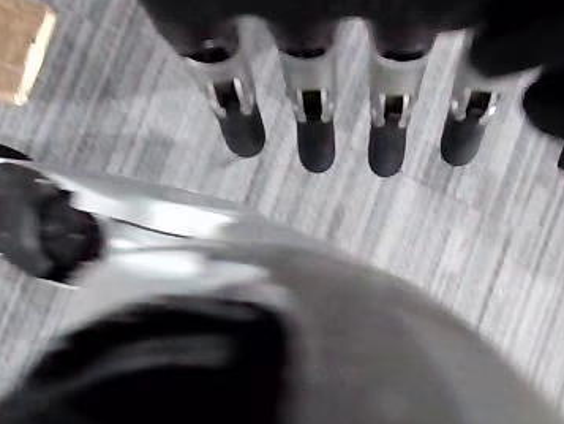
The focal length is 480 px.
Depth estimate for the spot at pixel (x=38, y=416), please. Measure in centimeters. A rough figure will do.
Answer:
Approx. 9 centimeters.
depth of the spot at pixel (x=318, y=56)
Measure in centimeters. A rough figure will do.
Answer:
Approx. 14 centimeters.
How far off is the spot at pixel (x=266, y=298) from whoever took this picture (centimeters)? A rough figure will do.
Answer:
Approx. 16 centimeters.
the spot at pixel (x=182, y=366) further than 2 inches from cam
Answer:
Yep.
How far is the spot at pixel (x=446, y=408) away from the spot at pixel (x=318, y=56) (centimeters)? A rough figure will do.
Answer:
Approx. 10 centimeters.
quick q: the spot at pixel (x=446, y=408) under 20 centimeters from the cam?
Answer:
Yep.
